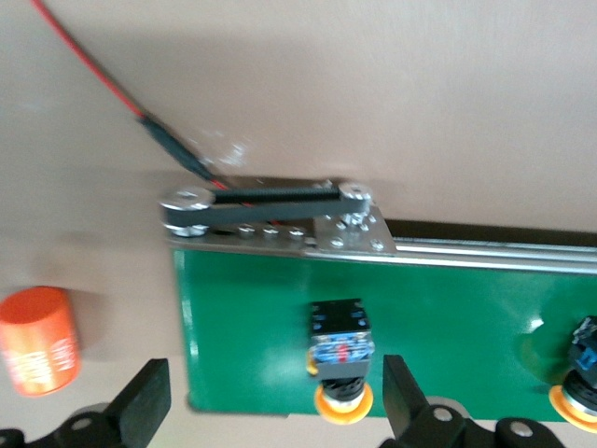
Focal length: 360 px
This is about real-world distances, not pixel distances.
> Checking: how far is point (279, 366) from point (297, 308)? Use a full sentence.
The distance of point (279, 366) from point (297, 308) is about 5.5 centimeters.
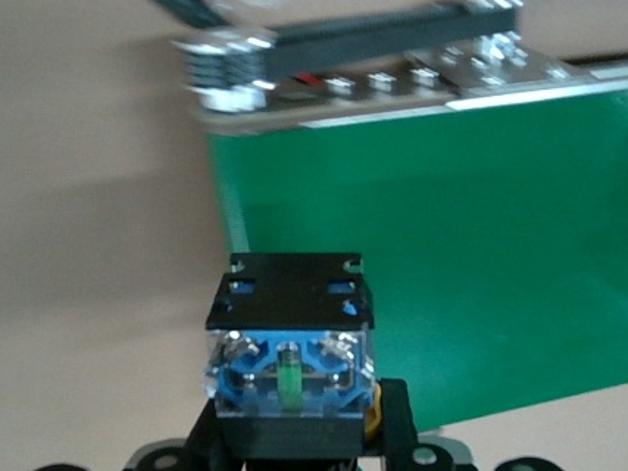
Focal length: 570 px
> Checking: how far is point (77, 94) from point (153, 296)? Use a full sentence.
The distance of point (77, 94) from point (153, 296) is about 10.2 centimeters.
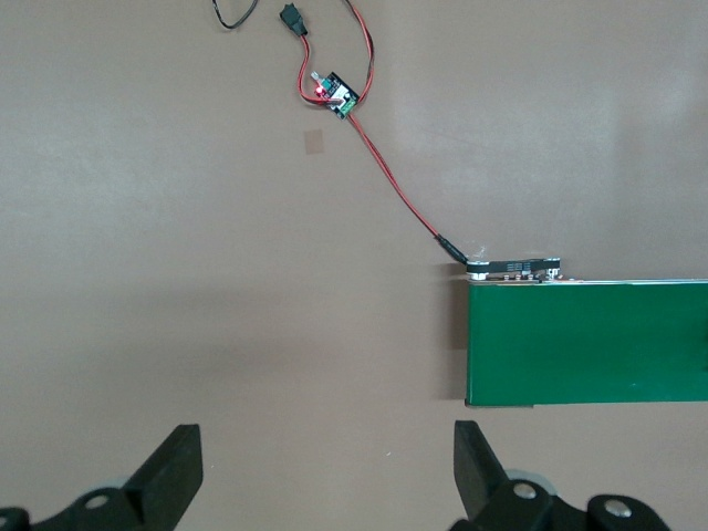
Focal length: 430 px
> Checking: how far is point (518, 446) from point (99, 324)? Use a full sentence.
The distance of point (518, 446) from point (99, 324) is about 60.6 centimeters.
